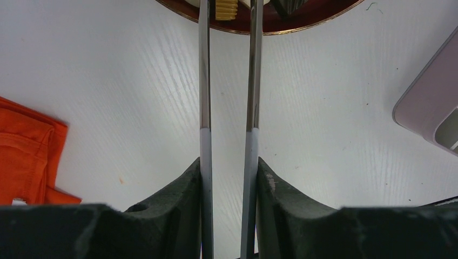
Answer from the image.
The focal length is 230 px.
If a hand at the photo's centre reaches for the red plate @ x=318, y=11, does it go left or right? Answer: Right.
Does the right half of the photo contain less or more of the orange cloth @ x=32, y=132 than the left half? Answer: Less.
